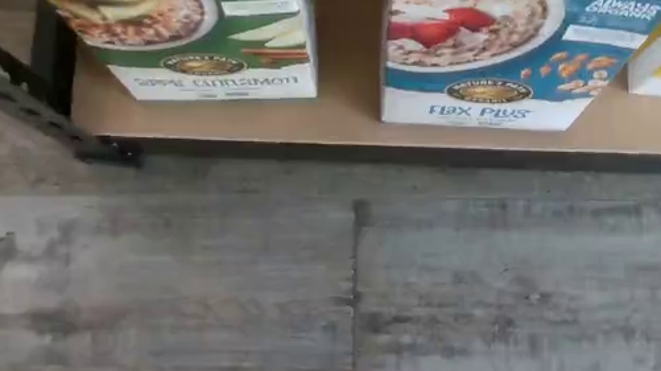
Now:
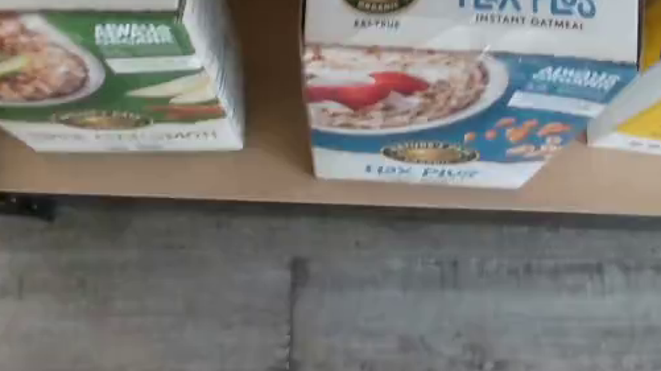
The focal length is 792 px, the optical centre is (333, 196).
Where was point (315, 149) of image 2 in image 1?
[387, 90]
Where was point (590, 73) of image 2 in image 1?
[635, 4]
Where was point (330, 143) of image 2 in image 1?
[401, 82]
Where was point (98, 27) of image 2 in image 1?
out of view
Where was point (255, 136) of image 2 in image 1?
[326, 87]
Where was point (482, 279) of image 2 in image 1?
[528, 219]
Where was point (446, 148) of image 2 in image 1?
[504, 85]
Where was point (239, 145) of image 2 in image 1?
[313, 94]
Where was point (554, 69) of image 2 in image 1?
[605, 1]
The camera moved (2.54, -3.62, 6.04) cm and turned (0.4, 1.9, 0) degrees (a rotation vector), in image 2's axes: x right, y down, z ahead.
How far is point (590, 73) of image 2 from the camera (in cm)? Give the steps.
Same point in image 1: (635, 4)
Lens distortion: small
Without the rotation = (635, 4) rotated by (-0.4, -1.9, 0) degrees = (605, 12)
Parallax in y = 12 - 73 = -61 px
Pixels from centre = 12 - 196 = -184 px
Depth = (focal length · move down - pixels from centre · move ahead) / parallax = (792 · (-3.62) - (-184) · 6.04) / (-61) = (-2867.04 - (-1111.36)) / (-61) = -1755.68 / (-61) = 28.8 cm
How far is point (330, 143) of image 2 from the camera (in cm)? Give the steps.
Same point in image 1: (401, 82)
Lens distortion: small
Without the rotation = (401, 82) rotated by (-0.4, -1.9, 0) degrees = (375, 88)
Parallax in y = 88 - 143 = -55 px
Pixels from centre = 88 - 196 = -108 px
Depth = (focal length · move down - pixels from centre · move ahead) / parallax = (792 · (-3.62) - (-108) · 6.04) / (-55) = (-2867.04 - (-652.32)) / (-55) = -2214.72 / (-55) = 40.3 cm
